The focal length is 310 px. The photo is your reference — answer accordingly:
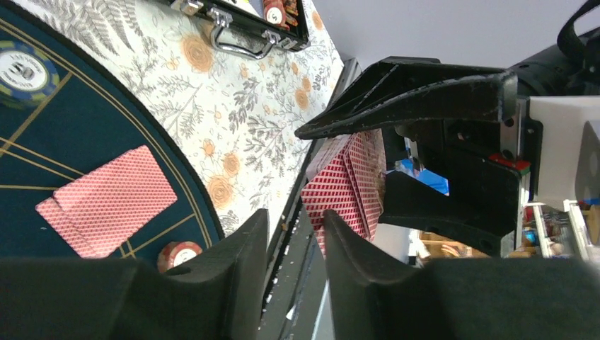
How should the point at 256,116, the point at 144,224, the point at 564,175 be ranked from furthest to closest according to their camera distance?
the point at 256,116, the point at 144,224, the point at 564,175

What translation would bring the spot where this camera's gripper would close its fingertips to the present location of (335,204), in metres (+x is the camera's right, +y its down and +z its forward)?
(0.020, -0.002, 0.016)

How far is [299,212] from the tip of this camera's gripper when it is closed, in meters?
0.348

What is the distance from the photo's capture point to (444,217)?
0.198m

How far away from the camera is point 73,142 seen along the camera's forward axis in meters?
0.246

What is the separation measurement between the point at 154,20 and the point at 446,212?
34.6 centimetres

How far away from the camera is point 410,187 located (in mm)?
230

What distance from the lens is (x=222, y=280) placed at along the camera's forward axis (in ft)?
0.198

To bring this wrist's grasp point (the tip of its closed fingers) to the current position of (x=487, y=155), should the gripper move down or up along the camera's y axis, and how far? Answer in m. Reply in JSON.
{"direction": "up", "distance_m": 0.029}

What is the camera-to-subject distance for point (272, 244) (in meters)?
0.431

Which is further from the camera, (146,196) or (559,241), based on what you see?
(559,241)

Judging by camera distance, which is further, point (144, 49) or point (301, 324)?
point (301, 324)

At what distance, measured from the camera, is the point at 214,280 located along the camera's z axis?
46 mm

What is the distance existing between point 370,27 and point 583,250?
156.09 inches

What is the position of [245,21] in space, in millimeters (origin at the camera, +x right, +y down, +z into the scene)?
(-74, -199, 398)

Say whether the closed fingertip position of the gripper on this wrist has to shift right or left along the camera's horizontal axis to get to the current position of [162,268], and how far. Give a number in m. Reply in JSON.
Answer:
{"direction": "left", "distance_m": 0.128}

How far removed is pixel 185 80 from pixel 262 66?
0.505 feet

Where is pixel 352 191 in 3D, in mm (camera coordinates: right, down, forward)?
(30, 11, 175)

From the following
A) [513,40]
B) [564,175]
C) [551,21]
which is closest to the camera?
[564,175]

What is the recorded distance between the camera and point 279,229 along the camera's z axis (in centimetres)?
44.7

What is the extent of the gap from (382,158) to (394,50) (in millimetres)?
614

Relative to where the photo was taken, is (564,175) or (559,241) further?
(559,241)

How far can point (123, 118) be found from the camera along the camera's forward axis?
0.282 m

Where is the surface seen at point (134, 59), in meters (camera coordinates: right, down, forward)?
(-0.169, -0.115, 0.304)

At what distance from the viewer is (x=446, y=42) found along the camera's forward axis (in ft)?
2.284

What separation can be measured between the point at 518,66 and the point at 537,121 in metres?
0.076

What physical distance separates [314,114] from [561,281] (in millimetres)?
563
